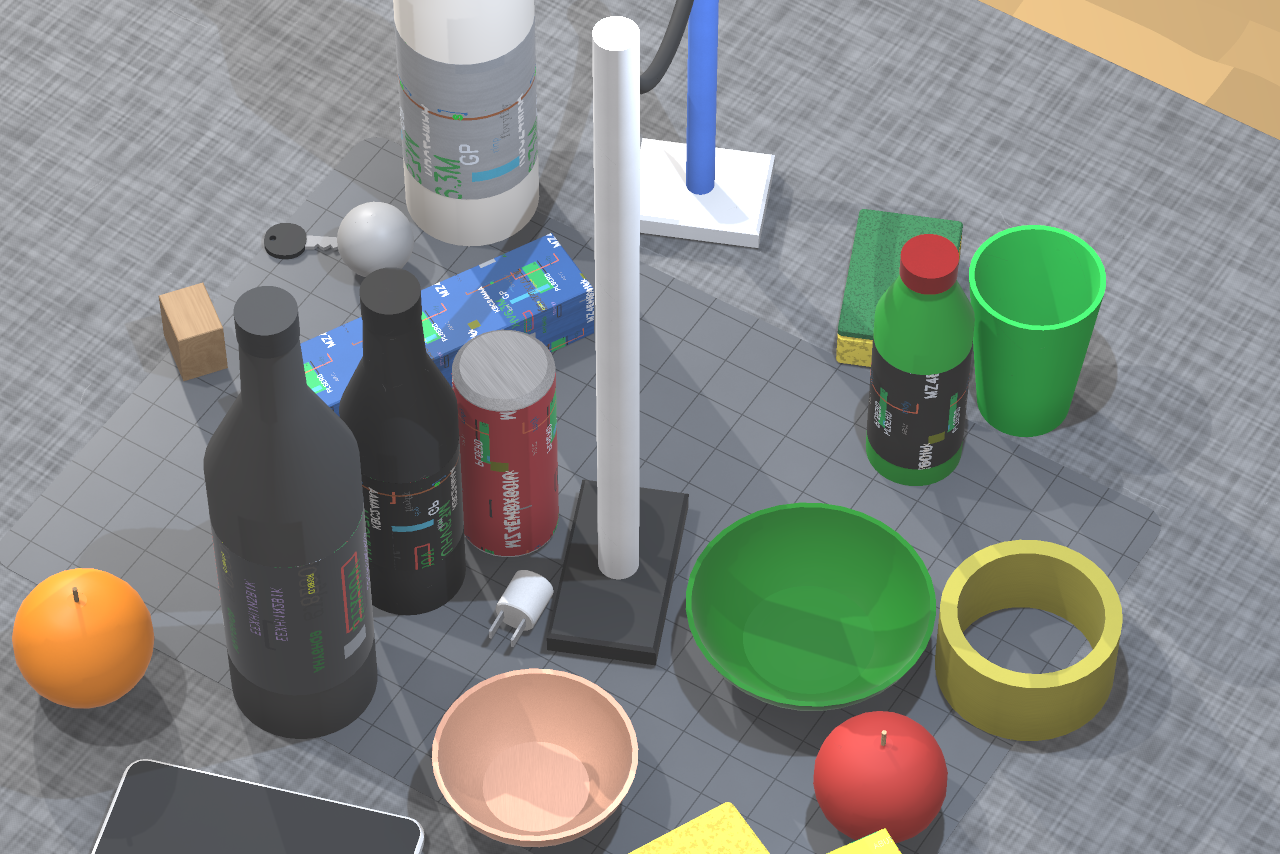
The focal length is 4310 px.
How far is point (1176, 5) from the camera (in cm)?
338.9
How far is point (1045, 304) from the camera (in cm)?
233.2
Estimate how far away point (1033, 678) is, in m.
2.184
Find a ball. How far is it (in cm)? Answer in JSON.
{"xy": [375, 238], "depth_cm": 237.7}
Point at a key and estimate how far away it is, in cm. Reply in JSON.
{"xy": [294, 241], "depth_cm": 242.1}
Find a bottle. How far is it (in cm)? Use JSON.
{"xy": [289, 537], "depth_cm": 208.1}
